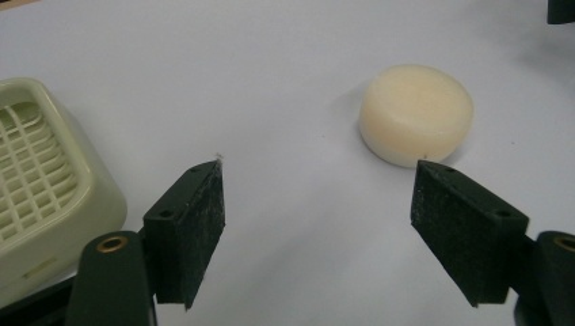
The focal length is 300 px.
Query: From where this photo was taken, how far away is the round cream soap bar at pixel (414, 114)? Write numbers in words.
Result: One hundred sixty-nine millimetres.
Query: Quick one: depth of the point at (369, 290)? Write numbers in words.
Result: One hundred forty-seven millimetres.
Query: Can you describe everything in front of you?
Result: I'm looking down at a plain whitish surface with a smooth, rounded cream object resting on it, towards the upper right. On the left is part of a pale green plastic holder with a slatted, grid-like inside. My two dark gripper fingers reach in from the bottom corners, and a bit of something dark shows at the top right edge.
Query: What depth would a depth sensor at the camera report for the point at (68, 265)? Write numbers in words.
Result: One hundred forty-seven millimetres.
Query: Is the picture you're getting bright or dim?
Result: It's a little dim, with soft, muted light, but things are still easy to make out.
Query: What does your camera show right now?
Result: It shows my open gripper over a whitish surface that holds a rounded cream object and a pale green slatted plastic dish.
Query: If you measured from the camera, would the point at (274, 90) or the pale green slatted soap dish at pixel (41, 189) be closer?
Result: The pale green slatted soap dish at pixel (41, 189).
